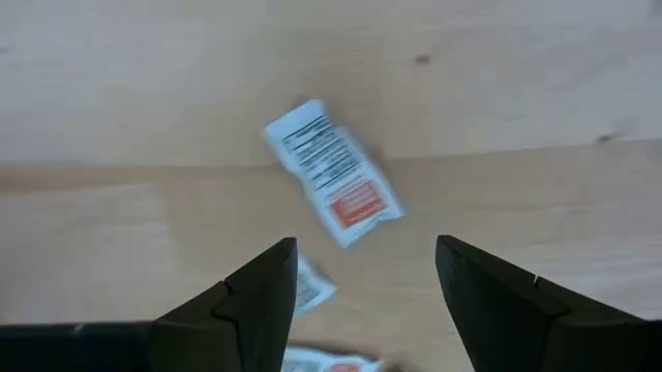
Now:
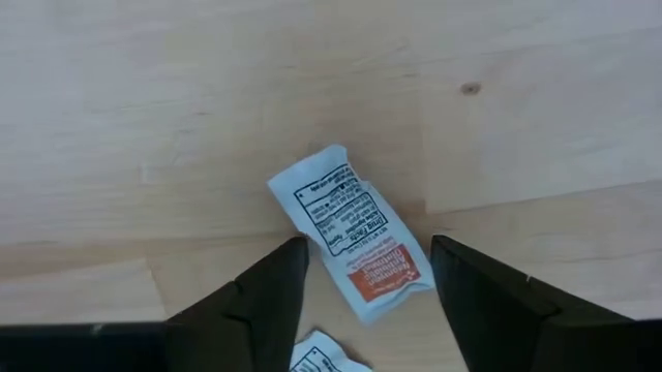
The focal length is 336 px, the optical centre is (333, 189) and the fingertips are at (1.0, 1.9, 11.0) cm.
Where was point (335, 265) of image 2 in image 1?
[316, 197]
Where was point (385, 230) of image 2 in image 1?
[356, 170]
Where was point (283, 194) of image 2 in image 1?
[274, 140]
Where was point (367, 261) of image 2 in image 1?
[342, 195]
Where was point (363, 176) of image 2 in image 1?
[339, 123]
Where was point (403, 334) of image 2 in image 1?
[369, 257]
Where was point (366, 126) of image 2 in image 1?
[341, 86]
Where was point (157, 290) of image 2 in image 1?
[161, 211]
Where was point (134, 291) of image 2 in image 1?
[141, 210]
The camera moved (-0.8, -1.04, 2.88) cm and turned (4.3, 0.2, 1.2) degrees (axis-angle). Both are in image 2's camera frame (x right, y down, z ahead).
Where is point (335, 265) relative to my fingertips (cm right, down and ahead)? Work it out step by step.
Match in image 1: (316, 197)
Lens distortion: small
Without the rotation = (316, 197) rotated by (-4.3, -0.2, -1.2) degrees = (315, 223)
Disparity in y = 223 - 265 = -42 px
Pixels from centre = 223 - 189 = 34 px
Depth = (focal length * move down - pixels from centre * move ahead) / disparity = (336 * (-1.04) - 34 * 2.88) / (-42) = (-349.44 - 97.92) / (-42) = -447.36 / (-42) = 10.7 cm
Right of the camera = (x - centre x) * depth / focal length = (335 - 333) * 10.7 / 336 = 0.1 cm
Down from the camera = (y - centre y) * depth / focal length = (265 - 189) * 10.7 / 336 = 2.4 cm
Offset = (right, down, depth) - fingertips = (0.1, 2.4, 10.7) - (1.0, 1.9, 11.0) = (-0.9, 0.5, -0.3) cm
Would closing now pinch that exact spot? yes
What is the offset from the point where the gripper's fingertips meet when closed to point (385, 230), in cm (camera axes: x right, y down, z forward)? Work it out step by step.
Match in image 1: (356, 170)
Lens distortion: small
Without the rotation = (356, 170) rotated by (-4.3, -0.2, -1.2) degrees = (355, 195)
Disparity in y = 195 - 230 = -35 px
Pixels from centre = 195 - 189 = 6 px
Depth = (focal length * move down - pixels from centre * move ahead) / disparity = (336 * (-1.04) - 6 * 2.88) / (-35) = (-349.44 - 17.28) / (-35) = -366.72 / (-35) = 10.5 cm
Right of the camera = (x - centre x) * depth / focal length = (385 - 333) * 10.5 / 336 = 1.6 cm
Down from the camera = (y - centre y) * depth / focal length = (230 - 189) * 10.5 / 336 = 1.3 cm
Offset = (right, down, depth) - fingertips = (1.6, 1.3, 10.5) - (1.0, 1.9, 11.0) = (0.6, -0.6, -0.5) cm
Would closing now pinch that exact spot? yes
